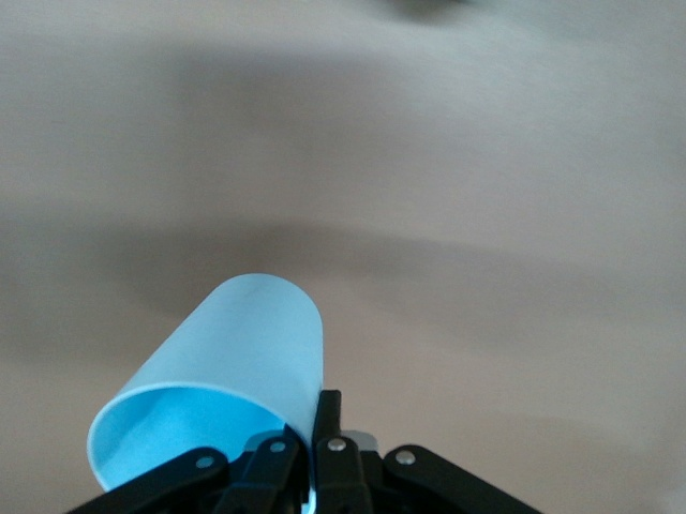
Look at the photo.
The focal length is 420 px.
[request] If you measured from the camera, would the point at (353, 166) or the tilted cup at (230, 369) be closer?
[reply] tilted cup at (230, 369)
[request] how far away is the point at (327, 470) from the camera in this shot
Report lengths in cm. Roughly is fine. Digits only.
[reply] 10
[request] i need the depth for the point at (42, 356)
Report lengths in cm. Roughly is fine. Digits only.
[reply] 34
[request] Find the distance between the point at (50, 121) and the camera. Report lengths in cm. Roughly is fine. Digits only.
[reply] 26
